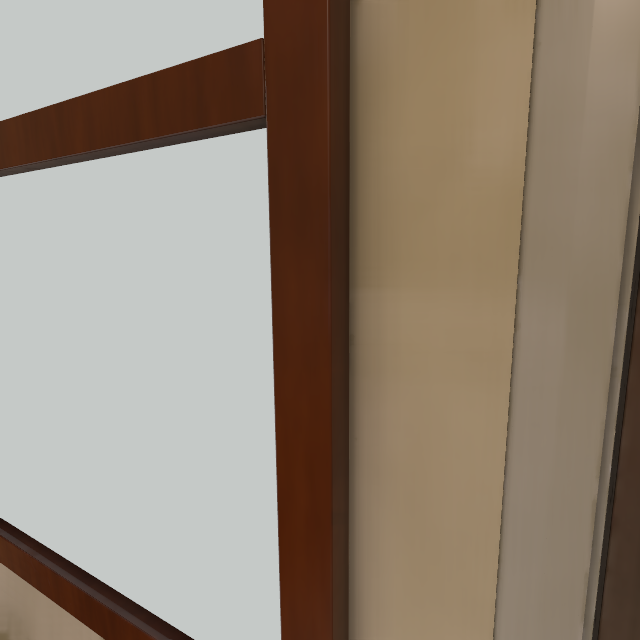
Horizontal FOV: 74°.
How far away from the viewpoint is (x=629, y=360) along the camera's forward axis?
0.806 feet

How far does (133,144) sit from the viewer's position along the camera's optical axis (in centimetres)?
36.2

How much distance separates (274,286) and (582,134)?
0.204 m

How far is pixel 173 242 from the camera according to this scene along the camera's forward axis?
384 millimetres

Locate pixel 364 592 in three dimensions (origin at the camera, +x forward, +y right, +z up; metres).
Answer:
(0.344, 0.036, -0.219)

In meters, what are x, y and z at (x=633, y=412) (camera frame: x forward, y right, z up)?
(0.247, 0.181, -0.054)

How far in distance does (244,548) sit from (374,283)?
278 mm

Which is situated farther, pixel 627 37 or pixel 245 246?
pixel 245 246

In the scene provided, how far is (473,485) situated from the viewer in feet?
0.936

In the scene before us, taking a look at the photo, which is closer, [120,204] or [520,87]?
[520,87]

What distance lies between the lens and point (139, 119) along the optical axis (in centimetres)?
35.1

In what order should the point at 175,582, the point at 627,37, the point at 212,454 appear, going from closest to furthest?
the point at 627,37, the point at 212,454, the point at 175,582

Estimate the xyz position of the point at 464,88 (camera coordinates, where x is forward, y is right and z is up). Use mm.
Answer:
(252, 85, 137)

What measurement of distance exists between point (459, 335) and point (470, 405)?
47 millimetres

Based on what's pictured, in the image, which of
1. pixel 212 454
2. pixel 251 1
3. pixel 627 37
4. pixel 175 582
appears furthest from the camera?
pixel 175 582

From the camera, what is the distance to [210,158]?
0.348 meters

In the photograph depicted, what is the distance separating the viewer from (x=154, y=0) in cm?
35.3

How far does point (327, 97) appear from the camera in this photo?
265 millimetres

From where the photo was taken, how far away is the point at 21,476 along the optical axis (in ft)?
2.001

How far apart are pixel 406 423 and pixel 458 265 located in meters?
0.116

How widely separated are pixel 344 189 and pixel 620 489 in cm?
25.3

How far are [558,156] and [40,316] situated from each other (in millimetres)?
556

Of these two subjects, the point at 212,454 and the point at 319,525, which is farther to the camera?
the point at 212,454
